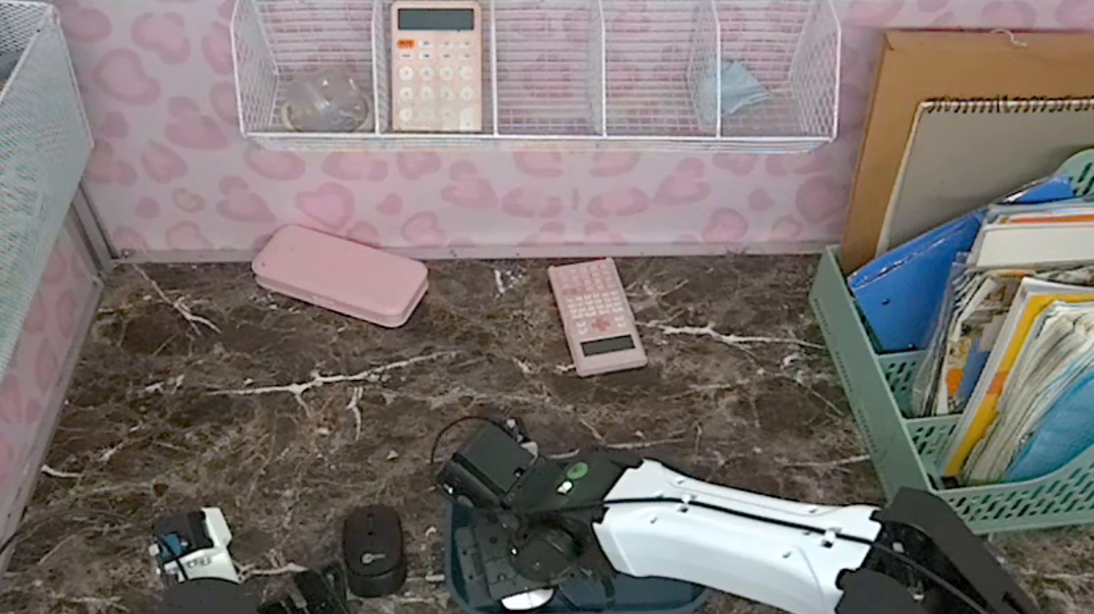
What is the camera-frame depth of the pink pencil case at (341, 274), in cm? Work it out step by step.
Real size ≈ 22.1 cm
Edge pixels: (257, 249), (425, 299)
Size in pixels = √((425 - 257)² + (299 - 249)²) = 175 px
Focal length ≈ 990 px
Depth = focal length × real size / size in pixels = 990 × 22.1 / 175 = 125.0 cm
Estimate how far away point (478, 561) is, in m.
0.843
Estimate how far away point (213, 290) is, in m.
1.203
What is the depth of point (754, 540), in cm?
57.2
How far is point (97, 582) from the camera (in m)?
0.957
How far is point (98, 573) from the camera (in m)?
0.966
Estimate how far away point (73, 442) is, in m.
1.064
